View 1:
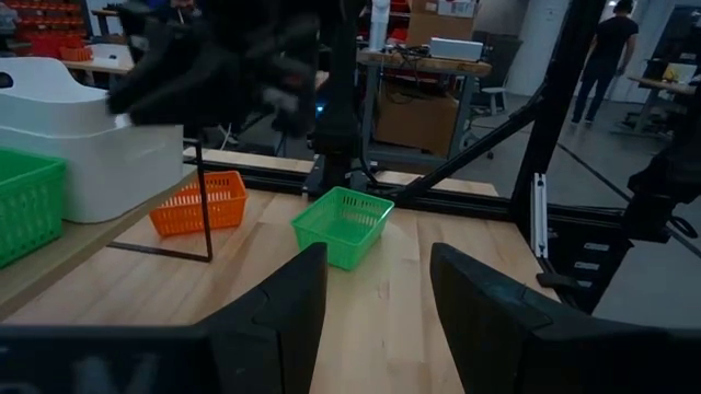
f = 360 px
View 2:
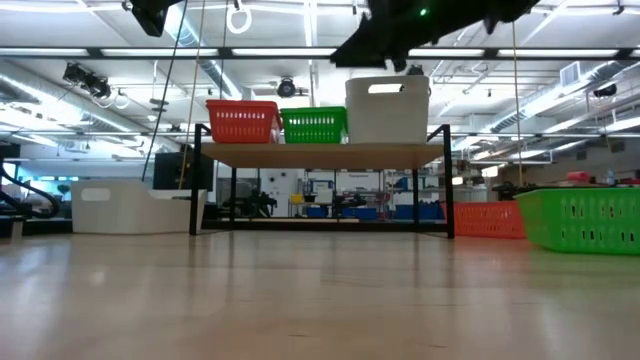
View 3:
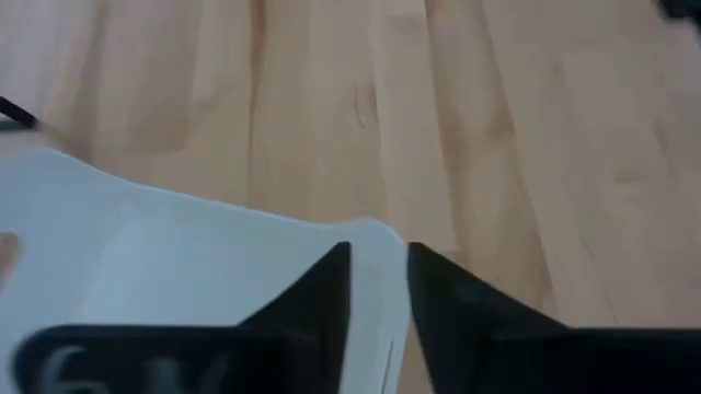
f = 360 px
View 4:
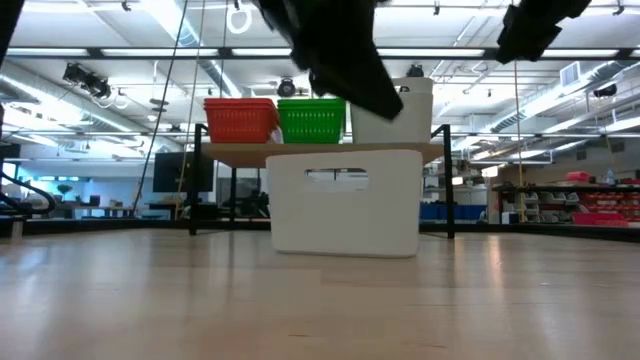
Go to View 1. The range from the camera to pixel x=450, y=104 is two hundred forty centimetres.
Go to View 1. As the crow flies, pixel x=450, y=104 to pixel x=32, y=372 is two hundred fifty-five centimetres.
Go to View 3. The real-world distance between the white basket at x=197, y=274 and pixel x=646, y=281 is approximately twenty-seven centimetres.
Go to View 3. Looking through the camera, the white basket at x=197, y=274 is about twenty-two centimetres away.
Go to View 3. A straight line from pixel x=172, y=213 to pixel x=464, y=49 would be twenty-four centimetres long.
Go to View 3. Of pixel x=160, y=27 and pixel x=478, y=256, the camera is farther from pixel x=160, y=27.
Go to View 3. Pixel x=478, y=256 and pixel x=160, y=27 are thirty centimetres apart.
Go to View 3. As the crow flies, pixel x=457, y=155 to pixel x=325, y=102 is ten centimetres.
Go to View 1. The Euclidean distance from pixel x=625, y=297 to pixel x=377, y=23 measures two hundred eighteen centimetres.
